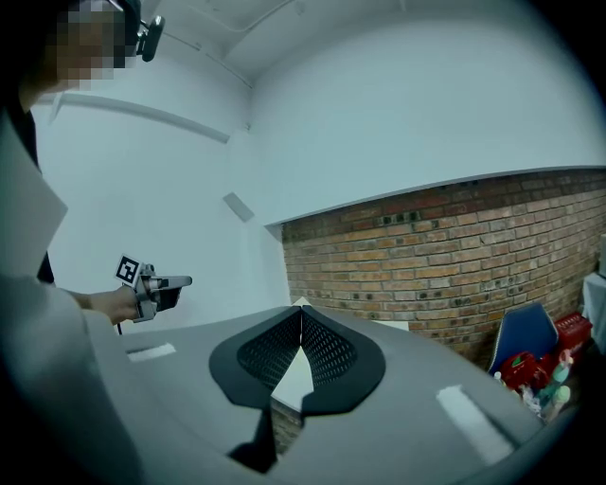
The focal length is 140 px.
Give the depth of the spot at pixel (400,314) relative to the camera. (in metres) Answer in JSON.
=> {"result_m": 0.636}
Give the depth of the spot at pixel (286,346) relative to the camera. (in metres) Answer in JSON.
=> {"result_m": 0.087}
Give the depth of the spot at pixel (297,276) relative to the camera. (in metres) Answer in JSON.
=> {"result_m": 1.009}
